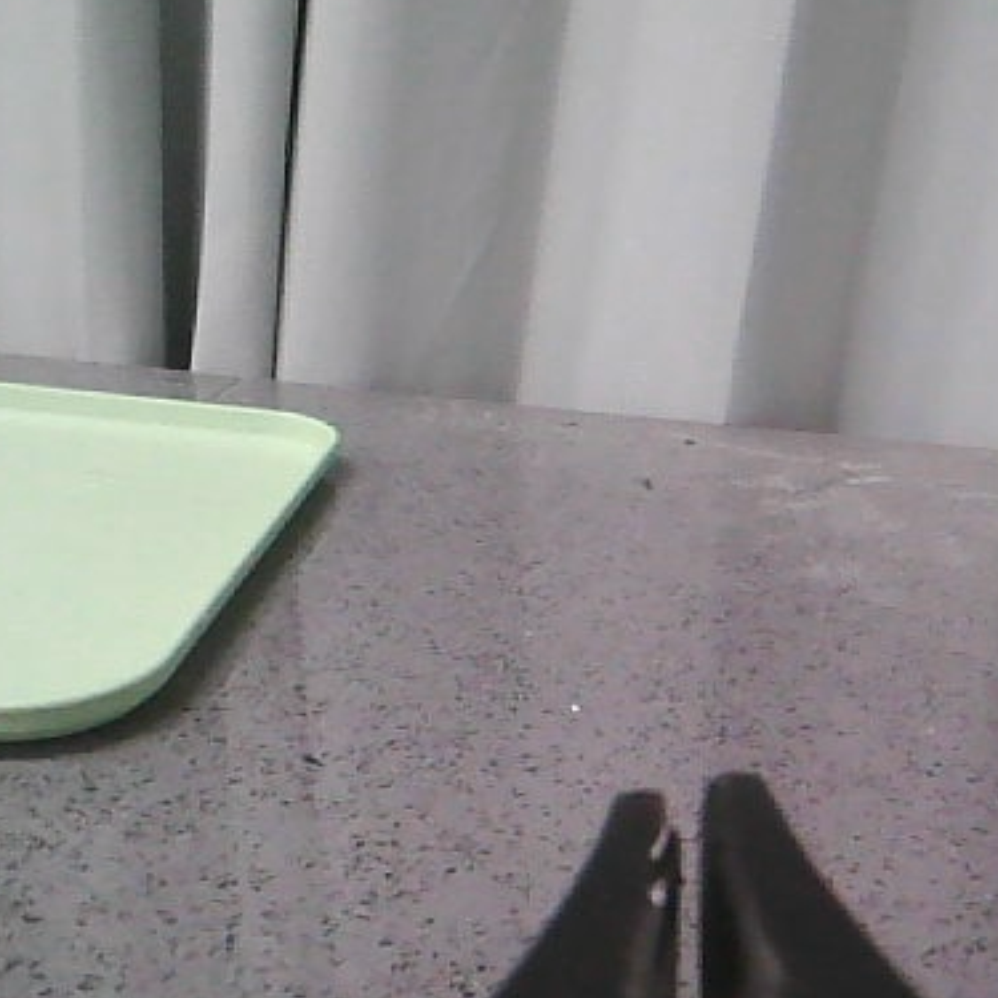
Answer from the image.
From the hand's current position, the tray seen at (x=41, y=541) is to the left.
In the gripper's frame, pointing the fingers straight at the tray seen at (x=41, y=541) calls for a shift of 0.212 m left and 0.085 m down.
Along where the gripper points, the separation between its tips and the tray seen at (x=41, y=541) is 0.299 m.
